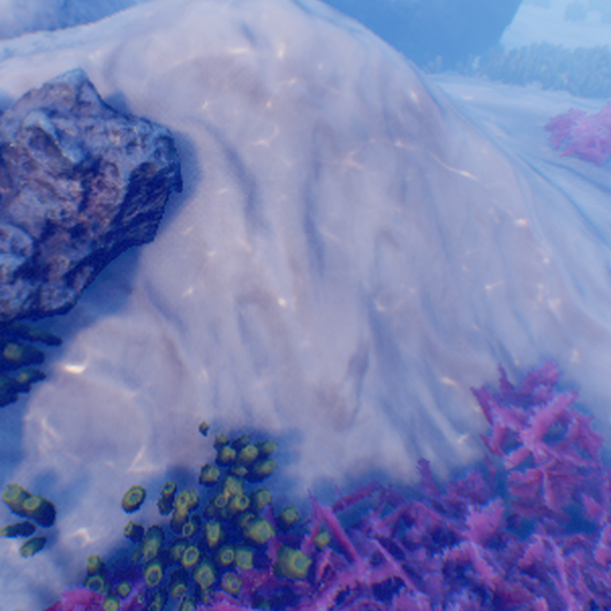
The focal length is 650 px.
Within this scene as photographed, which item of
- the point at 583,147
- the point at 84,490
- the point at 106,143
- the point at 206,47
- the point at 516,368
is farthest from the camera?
the point at 583,147

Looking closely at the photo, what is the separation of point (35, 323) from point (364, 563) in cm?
361

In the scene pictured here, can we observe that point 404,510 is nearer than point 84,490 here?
No

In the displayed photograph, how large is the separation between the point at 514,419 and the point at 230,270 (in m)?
3.28

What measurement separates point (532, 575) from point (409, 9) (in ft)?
44.8

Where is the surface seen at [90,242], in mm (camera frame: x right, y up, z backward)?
(-1947, 565, -5599)

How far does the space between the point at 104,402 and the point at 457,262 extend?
403 cm

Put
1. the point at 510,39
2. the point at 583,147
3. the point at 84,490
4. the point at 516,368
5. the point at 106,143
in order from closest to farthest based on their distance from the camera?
the point at 106,143 → the point at 84,490 → the point at 516,368 → the point at 583,147 → the point at 510,39

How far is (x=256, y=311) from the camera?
641 cm

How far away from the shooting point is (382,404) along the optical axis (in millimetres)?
6927

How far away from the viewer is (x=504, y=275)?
26.0ft

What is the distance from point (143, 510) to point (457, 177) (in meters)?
4.81

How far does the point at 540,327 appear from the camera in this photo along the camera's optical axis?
8.12 meters

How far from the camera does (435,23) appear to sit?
1669cm

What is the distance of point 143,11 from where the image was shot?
7.12 metres

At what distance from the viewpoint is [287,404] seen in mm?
6537

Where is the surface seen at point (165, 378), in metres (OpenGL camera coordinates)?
(-1.37, -0.67, -6.24)

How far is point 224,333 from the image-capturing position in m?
6.35

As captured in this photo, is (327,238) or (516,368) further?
(516,368)

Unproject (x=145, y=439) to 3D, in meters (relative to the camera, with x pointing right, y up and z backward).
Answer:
(-1.54, -1.22, -6.19)

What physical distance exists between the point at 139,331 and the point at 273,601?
2.51 meters

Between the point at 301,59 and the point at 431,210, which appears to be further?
the point at 431,210

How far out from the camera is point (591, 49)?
816 inches
